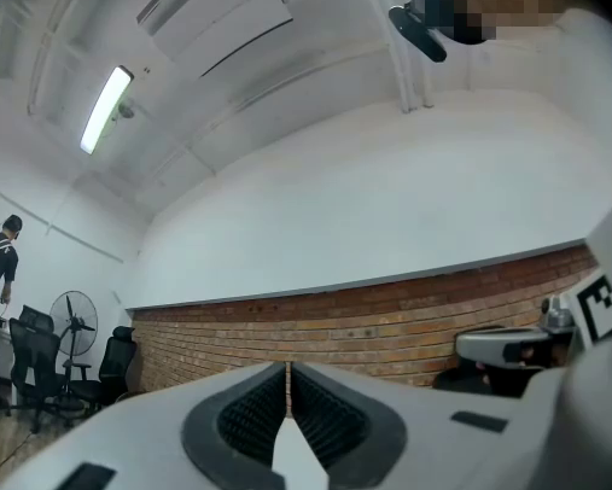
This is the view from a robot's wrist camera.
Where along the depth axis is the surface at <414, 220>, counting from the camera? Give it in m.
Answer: 0.84
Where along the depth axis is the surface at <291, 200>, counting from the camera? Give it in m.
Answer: 1.25
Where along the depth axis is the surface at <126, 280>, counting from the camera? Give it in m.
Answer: 2.00
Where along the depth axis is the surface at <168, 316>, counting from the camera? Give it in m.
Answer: 1.46
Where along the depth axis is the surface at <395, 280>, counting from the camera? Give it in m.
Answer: 0.79
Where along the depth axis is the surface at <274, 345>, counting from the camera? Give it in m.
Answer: 0.93
